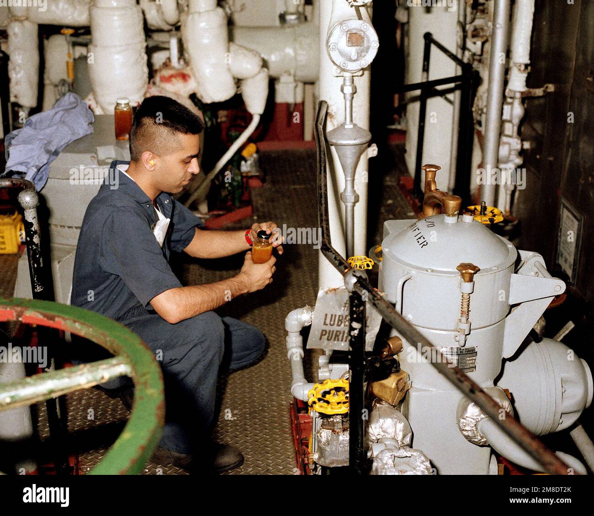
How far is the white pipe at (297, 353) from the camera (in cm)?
246.9
